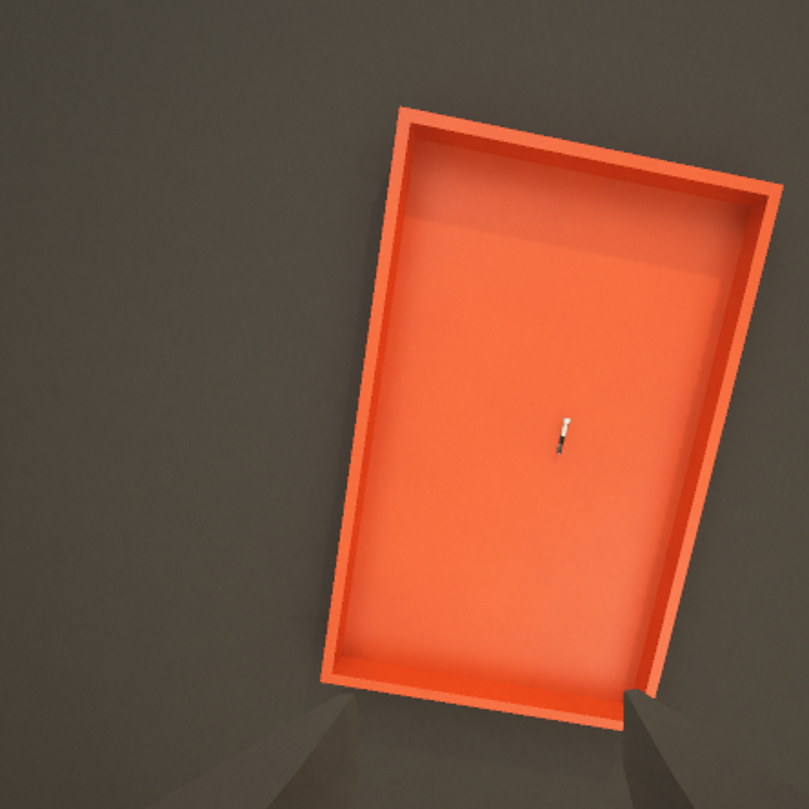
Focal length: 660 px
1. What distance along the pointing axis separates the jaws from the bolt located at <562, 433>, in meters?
0.241 m.
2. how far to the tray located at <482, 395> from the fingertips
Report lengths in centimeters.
25.0 cm.
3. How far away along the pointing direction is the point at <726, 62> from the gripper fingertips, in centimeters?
24.5 cm.
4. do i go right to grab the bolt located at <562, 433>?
Yes.
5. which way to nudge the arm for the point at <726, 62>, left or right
Right.
